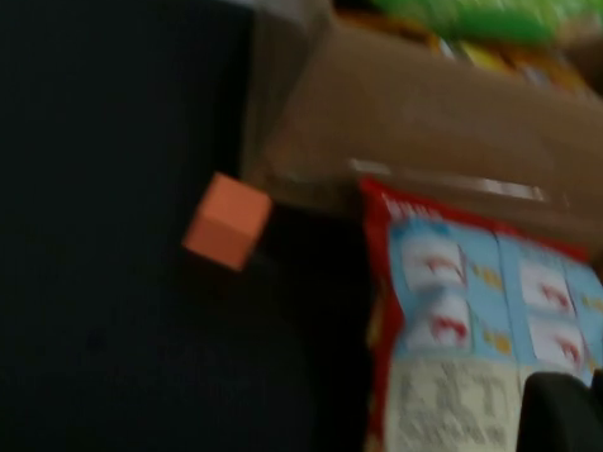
Q1. How far does the camera sit from the shrimp-chip bag @ x=454, y=352? Reply in plain English.
A1. Depth: 38.3 cm.

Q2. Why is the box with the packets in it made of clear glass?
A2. The box isn't clear glass; it looks like brown cardboard.

Q3. Need to know the nearer one: point x=468, y=43 or point x=15, y=339. Reply in plain English.
A3. Point x=15, y=339 is nearer the lens.

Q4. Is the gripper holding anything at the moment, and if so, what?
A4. Nothing, as far as I can see

Q5. Estimate the true distance between the shrimp-chip bag @ x=454, y=352 and point x=551, y=148. Reply in plain English.
A5. Somewhere around 14.7 cm.

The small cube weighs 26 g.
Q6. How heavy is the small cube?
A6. 26 g

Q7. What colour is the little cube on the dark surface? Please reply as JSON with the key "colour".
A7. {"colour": "orange"}

